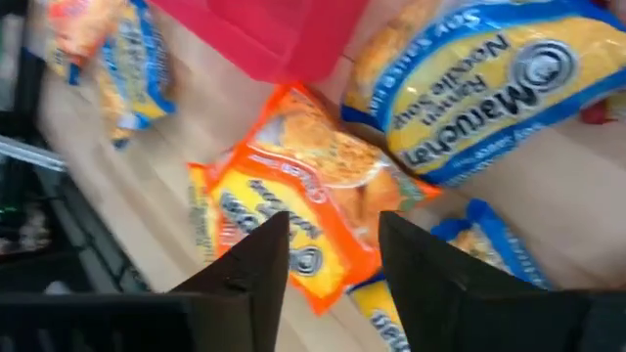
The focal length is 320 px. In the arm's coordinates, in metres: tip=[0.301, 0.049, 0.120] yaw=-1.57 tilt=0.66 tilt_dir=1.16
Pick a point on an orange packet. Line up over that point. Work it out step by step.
Orange packet: pixel (292, 186)
Going straight down, the gripper lands at: (425, 193)
Offset right in the picture ≈ -0.084 m
Offset up in the picture ≈ -0.001 m
Picture right, in the arm's axes = (cos(yaw), sin(yaw)) = (cos(-1.57), sin(-1.57)) = (0.001, -1.000)
Picture up, in the arm's axes = (-sin(yaw), cos(yaw)) = (1.000, 0.001)
Move = offset right · picture right + offset up · picture up = -0.084 · (0.001, -1.000) + (-0.001) · (1.000, 0.001) = (-0.001, 0.084) m
New position = tip + move = (0.301, 0.049) + (-0.001, 0.084) = (0.300, 0.133) m
Distance to move = √((-0.001)² + 0.084²) = 0.084 m
Lined up before the move (within 0.02 m)? 0.084 ≥ 0.02, so no
